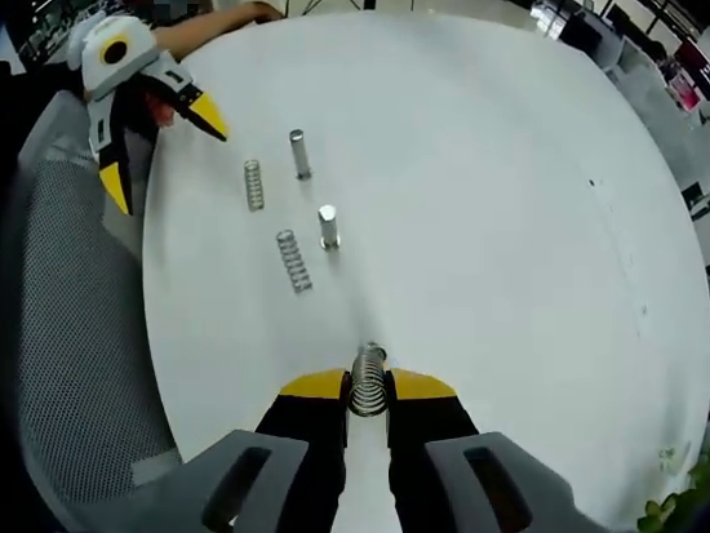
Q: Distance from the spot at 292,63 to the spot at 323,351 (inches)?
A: 14.9 in
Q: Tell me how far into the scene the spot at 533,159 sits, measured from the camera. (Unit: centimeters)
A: 27.9 cm
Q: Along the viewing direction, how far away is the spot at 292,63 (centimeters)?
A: 30.9 cm
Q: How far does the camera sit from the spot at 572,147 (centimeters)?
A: 29.7 cm
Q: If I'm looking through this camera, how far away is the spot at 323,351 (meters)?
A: 0.208 m
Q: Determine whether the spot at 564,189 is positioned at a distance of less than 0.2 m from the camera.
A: nope
